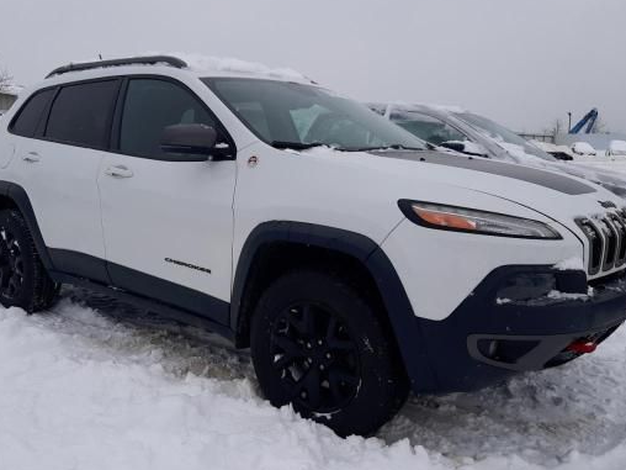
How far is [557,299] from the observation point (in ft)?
8.15

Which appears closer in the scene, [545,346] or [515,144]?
[545,346]

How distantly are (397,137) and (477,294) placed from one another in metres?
1.61

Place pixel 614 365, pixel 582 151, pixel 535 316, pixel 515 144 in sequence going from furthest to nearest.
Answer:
pixel 582 151, pixel 515 144, pixel 614 365, pixel 535 316

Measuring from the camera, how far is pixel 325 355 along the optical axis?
288 centimetres

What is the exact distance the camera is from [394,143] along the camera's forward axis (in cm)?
367

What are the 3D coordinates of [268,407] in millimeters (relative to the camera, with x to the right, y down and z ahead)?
(-222, 852, 3084)

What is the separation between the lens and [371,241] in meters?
2.66

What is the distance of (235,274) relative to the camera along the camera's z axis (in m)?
3.16

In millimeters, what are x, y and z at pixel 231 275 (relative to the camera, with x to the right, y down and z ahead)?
(-418, 207, 3200)

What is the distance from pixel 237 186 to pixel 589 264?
1.64m

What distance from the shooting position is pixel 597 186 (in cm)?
323

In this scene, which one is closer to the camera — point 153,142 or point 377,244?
point 377,244

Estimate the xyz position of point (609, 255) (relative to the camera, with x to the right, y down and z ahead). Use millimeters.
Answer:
(1274, 91, 2765)

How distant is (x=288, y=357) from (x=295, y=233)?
0.61 m

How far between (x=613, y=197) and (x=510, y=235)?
1.00 m

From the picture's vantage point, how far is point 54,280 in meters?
4.46

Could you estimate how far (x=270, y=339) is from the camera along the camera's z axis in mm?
3046

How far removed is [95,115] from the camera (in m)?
4.15

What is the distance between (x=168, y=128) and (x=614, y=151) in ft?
162

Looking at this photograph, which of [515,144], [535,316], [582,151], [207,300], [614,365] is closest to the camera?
[535,316]

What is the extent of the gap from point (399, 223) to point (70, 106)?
9.45 feet

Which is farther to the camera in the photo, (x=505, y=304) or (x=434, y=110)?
(x=434, y=110)
